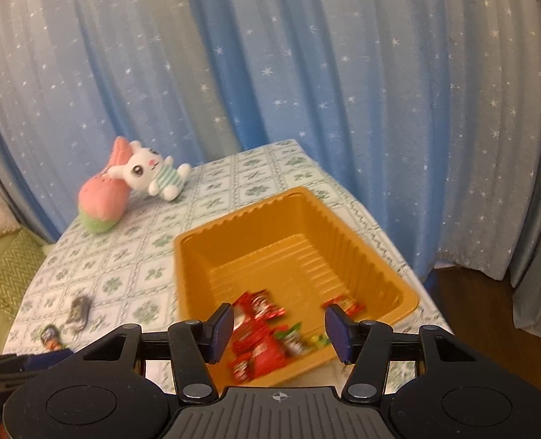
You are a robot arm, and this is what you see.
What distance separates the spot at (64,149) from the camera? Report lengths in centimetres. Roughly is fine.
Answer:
The spot at (64,149) lies at roughly 91 centimetres from the camera.
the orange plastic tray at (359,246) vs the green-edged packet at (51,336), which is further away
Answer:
For the orange plastic tray at (359,246) versus the green-edged packet at (51,336), the deeper object is the green-edged packet.
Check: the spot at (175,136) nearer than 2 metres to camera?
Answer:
yes
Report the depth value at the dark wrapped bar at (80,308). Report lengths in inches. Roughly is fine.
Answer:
The z-distance from the camera to the dark wrapped bar at (80,308) is 15 inches.
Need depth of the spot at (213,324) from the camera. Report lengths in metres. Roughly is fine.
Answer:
The spot at (213,324) is at a depth of 0.10 metres.
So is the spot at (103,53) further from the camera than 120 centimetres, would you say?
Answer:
no
